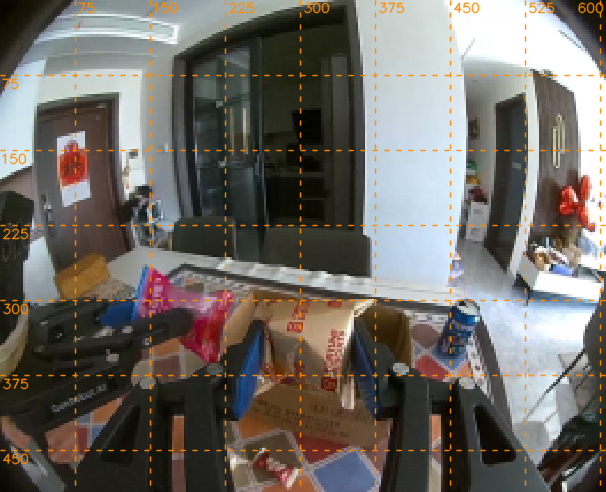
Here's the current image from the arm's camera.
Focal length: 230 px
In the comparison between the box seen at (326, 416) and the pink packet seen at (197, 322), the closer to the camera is the pink packet.
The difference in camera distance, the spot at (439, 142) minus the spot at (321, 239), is 10.6 inches.
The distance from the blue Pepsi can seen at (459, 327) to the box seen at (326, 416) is 11.3 inches.
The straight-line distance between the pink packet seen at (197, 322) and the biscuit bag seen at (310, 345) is 4.0 inches.
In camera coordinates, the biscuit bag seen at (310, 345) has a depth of 3.8 inches.
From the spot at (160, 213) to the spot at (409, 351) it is 92.2 inches.
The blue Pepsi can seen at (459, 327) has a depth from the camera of 13.4 inches.
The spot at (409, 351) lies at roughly 9.0 inches from the camera.
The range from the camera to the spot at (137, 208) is 68.6 inches.
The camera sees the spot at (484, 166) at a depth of 100.7 inches.
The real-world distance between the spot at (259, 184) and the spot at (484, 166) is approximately 129.7 inches.
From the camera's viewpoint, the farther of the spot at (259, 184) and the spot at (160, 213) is the spot at (160, 213).
